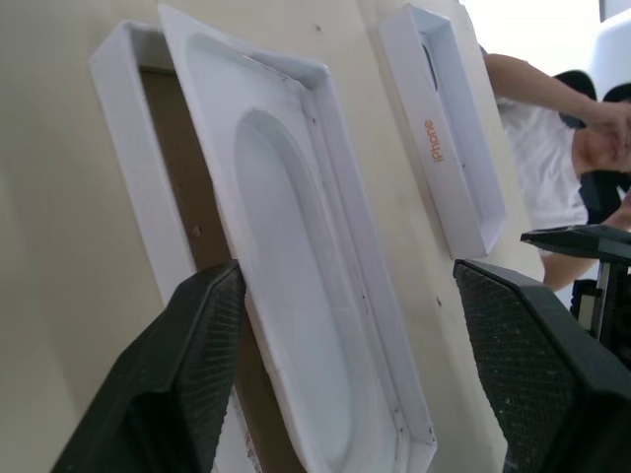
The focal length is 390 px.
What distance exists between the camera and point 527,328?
0.222ft

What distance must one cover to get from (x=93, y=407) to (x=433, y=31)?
0.383 m

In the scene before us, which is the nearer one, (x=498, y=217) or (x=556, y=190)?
(x=498, y=217)

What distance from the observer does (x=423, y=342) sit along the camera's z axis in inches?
9.49

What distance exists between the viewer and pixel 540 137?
892 mm

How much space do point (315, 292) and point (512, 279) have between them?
0.090m

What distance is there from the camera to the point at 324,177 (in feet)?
0.561

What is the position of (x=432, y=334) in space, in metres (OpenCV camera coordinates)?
(0.076, 0.065, 0.254)

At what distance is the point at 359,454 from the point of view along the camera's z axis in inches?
5.98

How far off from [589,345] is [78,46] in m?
0.142

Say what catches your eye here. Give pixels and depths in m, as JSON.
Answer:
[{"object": "thin white card", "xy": [286, 196], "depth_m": 0.155}, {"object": "person", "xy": [531, 108], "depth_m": 0.893}]

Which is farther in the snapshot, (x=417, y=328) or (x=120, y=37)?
(x=417, y=328)

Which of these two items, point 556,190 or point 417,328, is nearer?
point 417,328

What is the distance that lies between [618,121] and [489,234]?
75.5 centimetres

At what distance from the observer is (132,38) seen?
0.352 ft

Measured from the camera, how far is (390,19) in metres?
0.285

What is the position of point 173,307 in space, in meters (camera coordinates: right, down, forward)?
(-0.028, 0.014, 0.076)

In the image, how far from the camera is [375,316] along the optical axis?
0.176 meters
